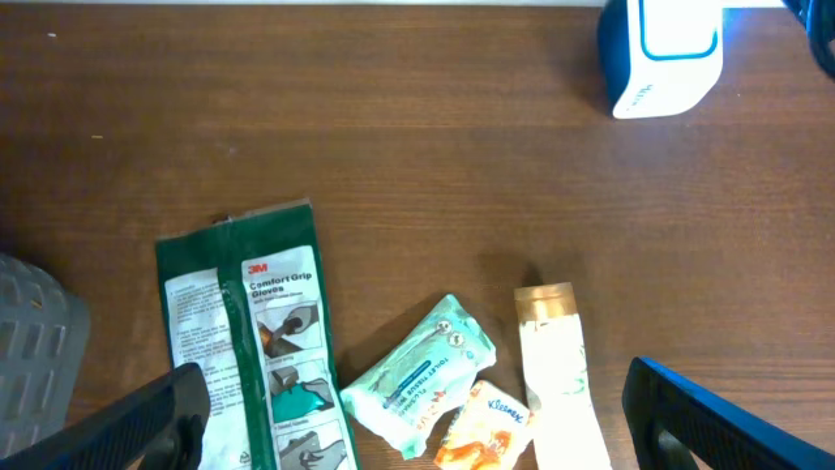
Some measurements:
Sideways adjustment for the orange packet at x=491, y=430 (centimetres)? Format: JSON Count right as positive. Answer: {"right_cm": 5.6}
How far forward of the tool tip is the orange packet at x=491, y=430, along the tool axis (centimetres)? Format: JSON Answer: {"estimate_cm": 15.5}
